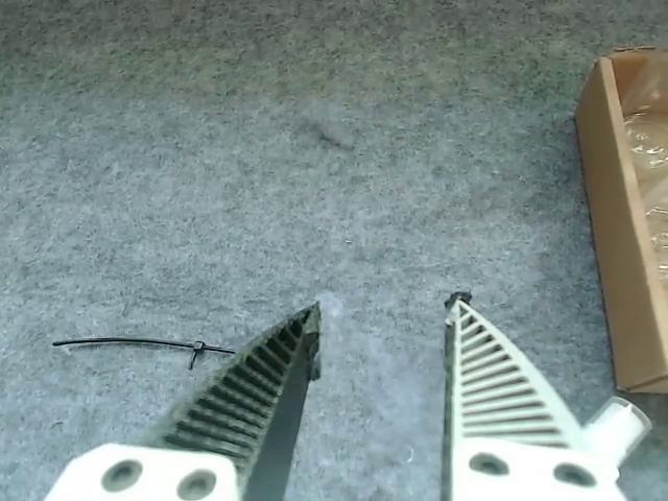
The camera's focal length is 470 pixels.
> If I'm looking through this camera, how far away is the spot at (152, 376)?
23 centimetres
> Where along the depth axis is the grey carpet at pixel (209, 157), counting from the camera?
28 centimetres
> What depth would a depth sensor at the camera report for the spot at (607, 437)?
18 centimetres
> How big is the depth gap between the spot at (32, 245) and the spot at (374, 410)?
5 centimetres
> Could you figure out which of the spot at (455, 228) and the spot at (241, 46) is farther away?
the spot at (241, 46)
